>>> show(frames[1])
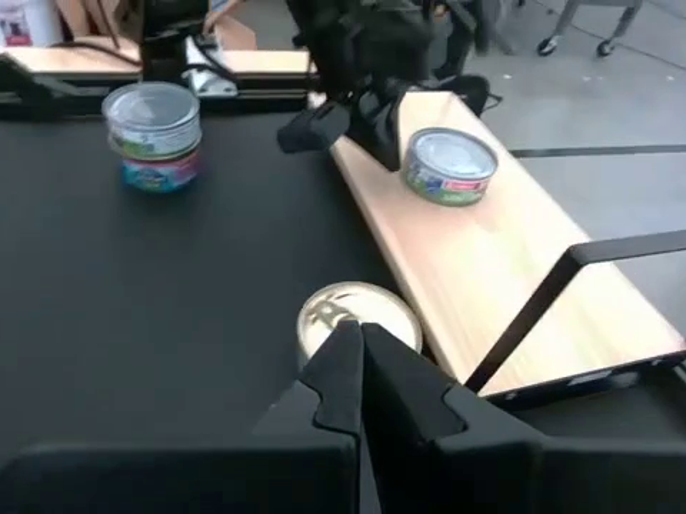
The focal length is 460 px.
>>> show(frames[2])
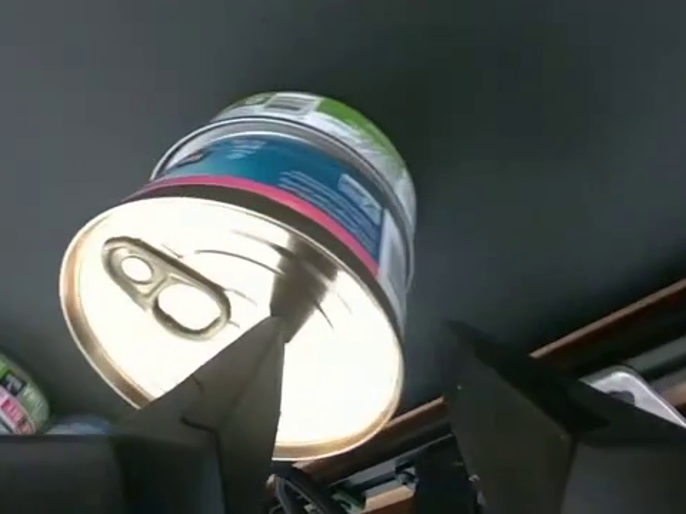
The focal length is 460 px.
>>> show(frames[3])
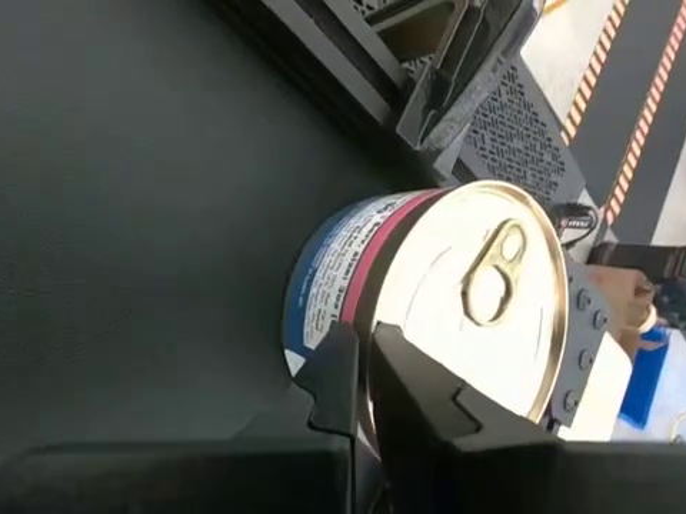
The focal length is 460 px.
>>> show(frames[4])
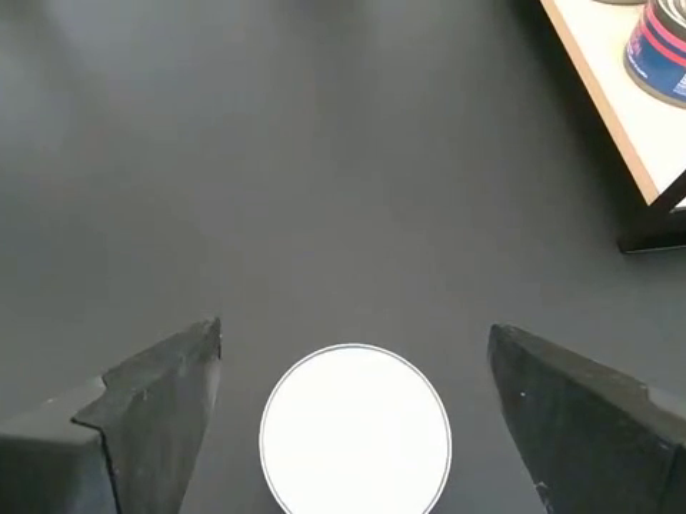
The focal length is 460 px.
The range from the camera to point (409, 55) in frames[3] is 140 millimeters.
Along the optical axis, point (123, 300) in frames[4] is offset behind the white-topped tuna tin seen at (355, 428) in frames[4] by 69 millimeters.
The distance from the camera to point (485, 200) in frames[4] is 305 millimeters.
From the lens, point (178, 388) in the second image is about 70 millimeters away.
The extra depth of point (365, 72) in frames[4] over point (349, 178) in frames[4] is 50 millimeters.
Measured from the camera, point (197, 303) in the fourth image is 275 millimeters away.
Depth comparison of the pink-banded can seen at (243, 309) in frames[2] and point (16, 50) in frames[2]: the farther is point (16, 50) in frames[2].
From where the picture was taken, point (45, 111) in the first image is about 505 millimeters away.
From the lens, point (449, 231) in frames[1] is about 413 millimeters away.
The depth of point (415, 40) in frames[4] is 383 millimeters.
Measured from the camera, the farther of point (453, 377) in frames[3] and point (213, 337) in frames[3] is point (213, 337) in frames[3].
